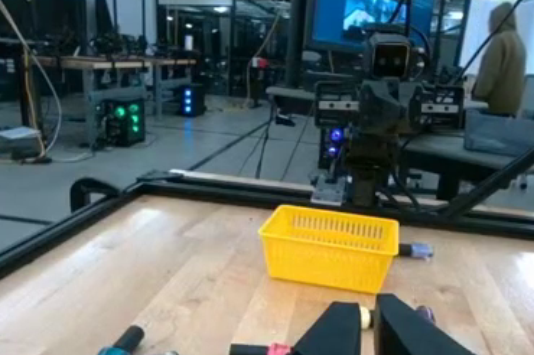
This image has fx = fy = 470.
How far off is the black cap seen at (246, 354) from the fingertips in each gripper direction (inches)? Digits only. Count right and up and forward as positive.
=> [-2.8, -6.6, 8.8]
